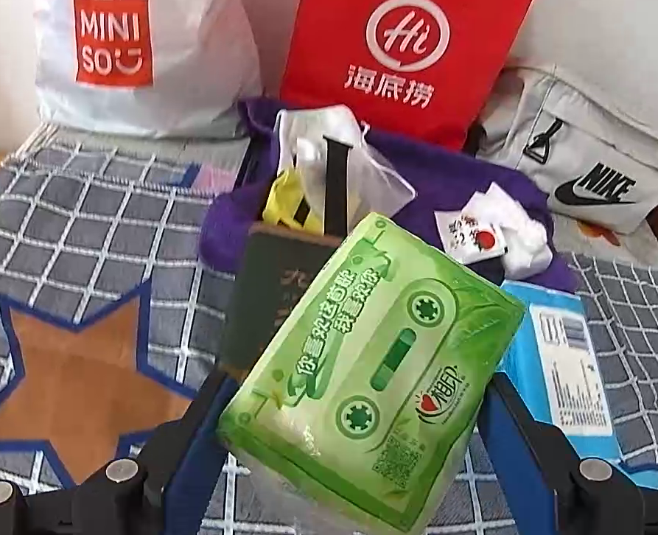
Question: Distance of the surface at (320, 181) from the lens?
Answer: 40.0 centimeters

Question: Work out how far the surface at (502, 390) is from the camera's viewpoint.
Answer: 10.2 centimeters

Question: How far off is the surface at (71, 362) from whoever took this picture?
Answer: 27.8 centimeters

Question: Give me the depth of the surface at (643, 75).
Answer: 53.8 centimeters

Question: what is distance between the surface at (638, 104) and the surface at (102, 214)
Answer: 76.6 centimeters

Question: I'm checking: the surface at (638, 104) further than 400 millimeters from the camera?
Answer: Yep

